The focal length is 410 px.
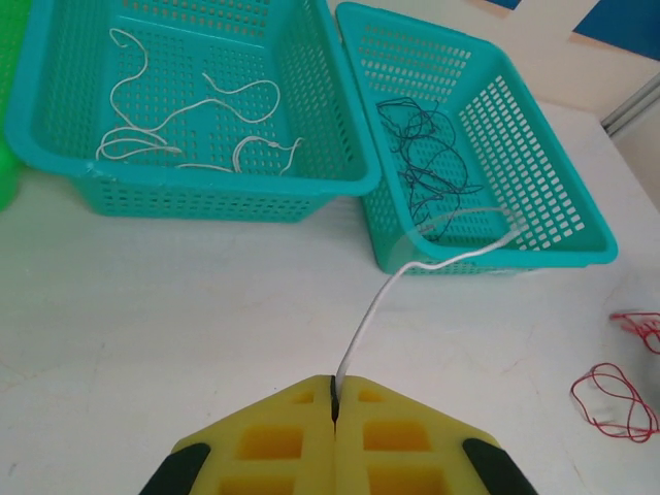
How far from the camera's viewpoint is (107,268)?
0.328 metres

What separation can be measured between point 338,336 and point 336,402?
11.72 inches

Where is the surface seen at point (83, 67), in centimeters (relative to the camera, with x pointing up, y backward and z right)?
(15.9, -35.6, -22.0)

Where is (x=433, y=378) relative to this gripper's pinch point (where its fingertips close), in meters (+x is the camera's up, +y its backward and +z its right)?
(-0.090, -0.289, 0.096)

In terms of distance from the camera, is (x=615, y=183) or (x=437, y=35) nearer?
(x=437, y=35)

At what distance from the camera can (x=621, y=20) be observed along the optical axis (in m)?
0.646

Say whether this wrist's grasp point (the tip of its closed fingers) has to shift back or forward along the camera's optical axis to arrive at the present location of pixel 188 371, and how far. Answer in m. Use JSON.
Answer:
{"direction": "forward", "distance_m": 0.217}

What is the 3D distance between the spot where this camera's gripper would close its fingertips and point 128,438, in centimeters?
25.0

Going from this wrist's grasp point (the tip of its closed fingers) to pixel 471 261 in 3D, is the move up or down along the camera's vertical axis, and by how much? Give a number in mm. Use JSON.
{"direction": "up", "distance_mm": 23}

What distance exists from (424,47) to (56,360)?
1.728 ft

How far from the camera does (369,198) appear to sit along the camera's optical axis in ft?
1.354

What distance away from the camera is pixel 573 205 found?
0.449 meters

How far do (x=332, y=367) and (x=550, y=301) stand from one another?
30.3cm

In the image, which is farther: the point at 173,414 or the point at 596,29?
the point at 596,29

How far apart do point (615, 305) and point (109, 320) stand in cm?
59.2

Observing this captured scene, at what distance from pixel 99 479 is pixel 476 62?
2.026 ft

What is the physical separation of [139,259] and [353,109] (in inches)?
9.06

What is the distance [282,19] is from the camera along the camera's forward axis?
1.662ft

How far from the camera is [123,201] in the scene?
31.5 centimetres

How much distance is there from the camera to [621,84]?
76.7 cm

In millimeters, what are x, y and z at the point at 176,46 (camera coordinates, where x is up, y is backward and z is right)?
(237, -477, -182)

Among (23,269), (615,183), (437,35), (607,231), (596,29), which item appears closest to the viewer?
(23,269)

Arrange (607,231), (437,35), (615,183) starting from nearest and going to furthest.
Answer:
(607,231) < (437,35) < (615,183)

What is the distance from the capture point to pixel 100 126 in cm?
38.3

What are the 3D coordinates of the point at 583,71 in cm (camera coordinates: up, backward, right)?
(31.7, -72.6, 45.7)

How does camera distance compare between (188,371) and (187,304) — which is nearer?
(188,371)

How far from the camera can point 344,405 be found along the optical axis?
0.076 meters
